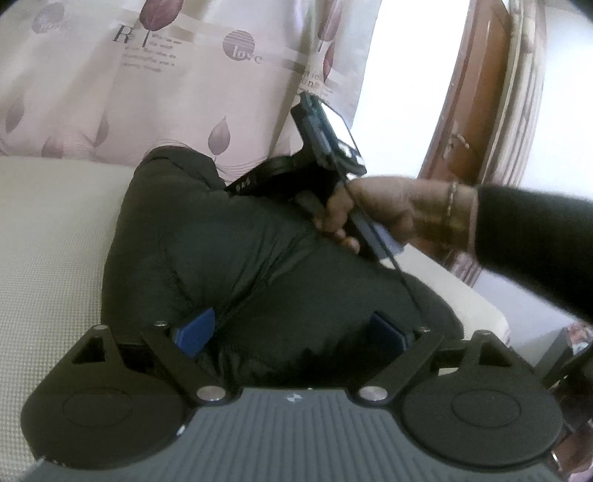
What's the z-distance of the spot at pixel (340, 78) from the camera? 61.6 centimetres
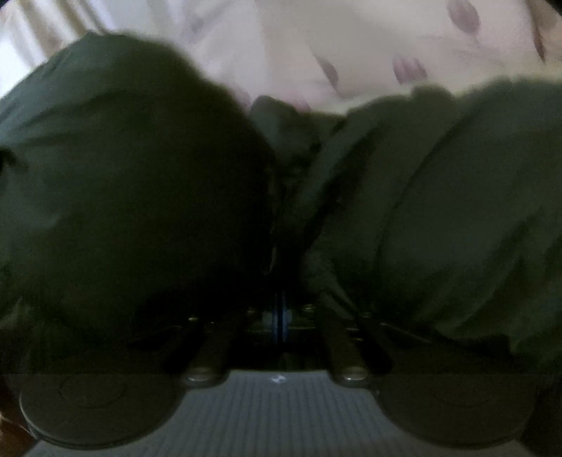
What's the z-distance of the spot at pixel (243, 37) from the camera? 44.0 centimetres
